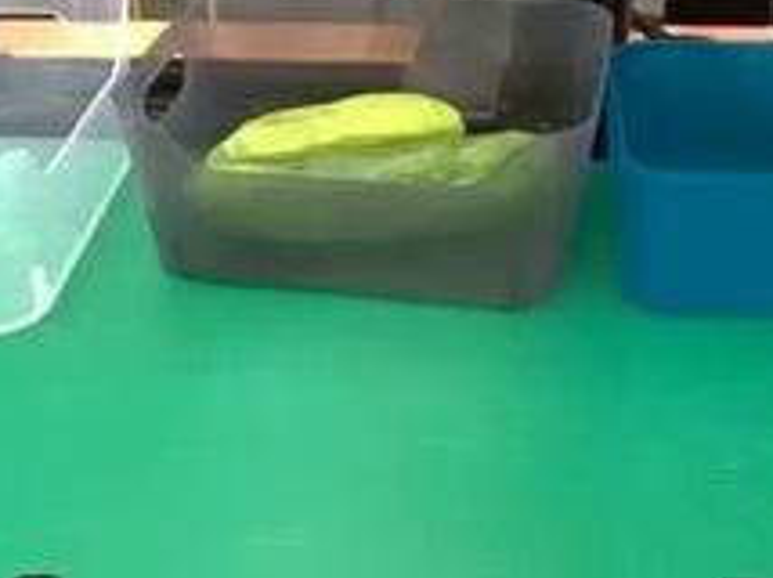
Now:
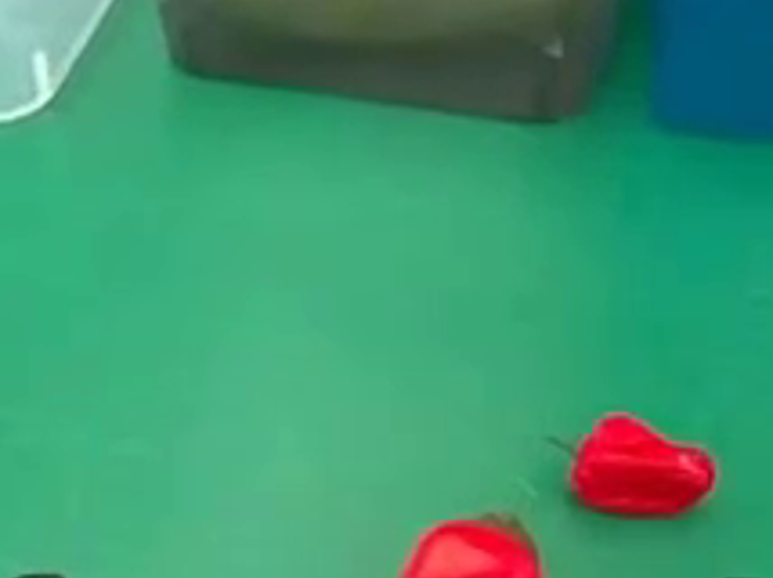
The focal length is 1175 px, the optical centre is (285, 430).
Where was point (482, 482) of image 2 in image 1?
out of view
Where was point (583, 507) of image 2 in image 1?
out of view
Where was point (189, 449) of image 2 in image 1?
out of view
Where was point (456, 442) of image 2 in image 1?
out of view
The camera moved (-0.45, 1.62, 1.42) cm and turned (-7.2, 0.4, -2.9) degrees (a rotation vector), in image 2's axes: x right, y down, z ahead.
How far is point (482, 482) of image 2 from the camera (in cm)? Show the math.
Match in image 1: out of view, so can't triangulate
Depth by eye ≈ 33.7 cm
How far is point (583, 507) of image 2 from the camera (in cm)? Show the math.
Match in image 1: out of view, so can't triangulate
Depth by eye ≈ 33.0 cm
